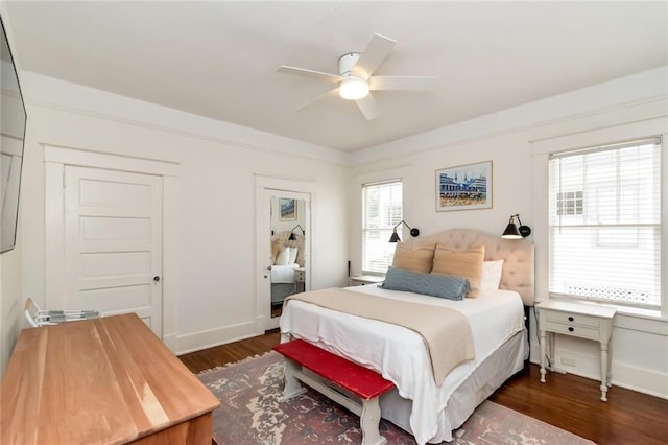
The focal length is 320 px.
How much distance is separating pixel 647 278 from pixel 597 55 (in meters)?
1.91

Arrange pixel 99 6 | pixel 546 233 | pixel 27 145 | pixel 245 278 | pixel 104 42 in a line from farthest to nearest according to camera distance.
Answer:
pixel 245 278
pixel 546 233
pixel 27 145
pixel 104 42
pixel 99 6

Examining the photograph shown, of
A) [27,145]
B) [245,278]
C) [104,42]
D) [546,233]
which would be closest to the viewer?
[104,42]

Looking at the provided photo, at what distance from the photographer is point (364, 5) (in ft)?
6.21

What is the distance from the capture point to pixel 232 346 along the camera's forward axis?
381 cm

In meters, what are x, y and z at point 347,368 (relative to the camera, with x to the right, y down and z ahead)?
(0.09, 1.00, 2.20)

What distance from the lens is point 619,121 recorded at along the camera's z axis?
2.87m

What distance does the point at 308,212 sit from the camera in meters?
4.84

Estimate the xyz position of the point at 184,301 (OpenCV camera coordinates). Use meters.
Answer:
(-1.69, 0.89, 3.62)

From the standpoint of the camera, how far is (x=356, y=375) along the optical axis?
209 cm

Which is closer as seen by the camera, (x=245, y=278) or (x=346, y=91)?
(x=346, y=91)

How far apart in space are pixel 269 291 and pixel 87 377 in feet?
10.4

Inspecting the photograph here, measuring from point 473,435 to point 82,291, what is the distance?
3507 mm

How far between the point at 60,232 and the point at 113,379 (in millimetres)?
2393

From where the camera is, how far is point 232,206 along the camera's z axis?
4.03m

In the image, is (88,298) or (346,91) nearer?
(346,91)

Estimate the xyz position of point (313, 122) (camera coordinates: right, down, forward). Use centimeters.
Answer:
(-25, -123, 395)

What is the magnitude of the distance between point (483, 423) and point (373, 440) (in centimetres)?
87

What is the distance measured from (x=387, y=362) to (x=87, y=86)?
11.6 feet

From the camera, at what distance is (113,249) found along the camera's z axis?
319 centimetres

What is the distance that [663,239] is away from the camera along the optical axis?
2.66 metres

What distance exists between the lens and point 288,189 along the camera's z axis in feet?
15.0

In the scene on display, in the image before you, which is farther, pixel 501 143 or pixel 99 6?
pixel 501 143
